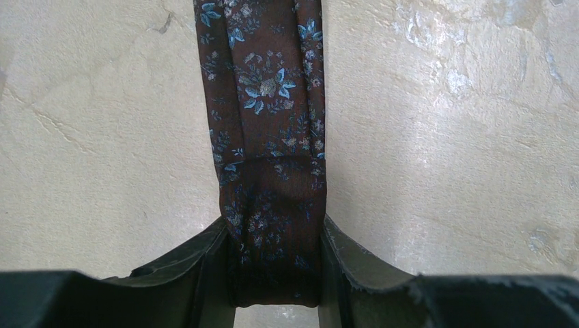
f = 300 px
- Compute the distance from the fingertips to the necktie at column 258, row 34. Give it in inches.
- 3.5 inches.
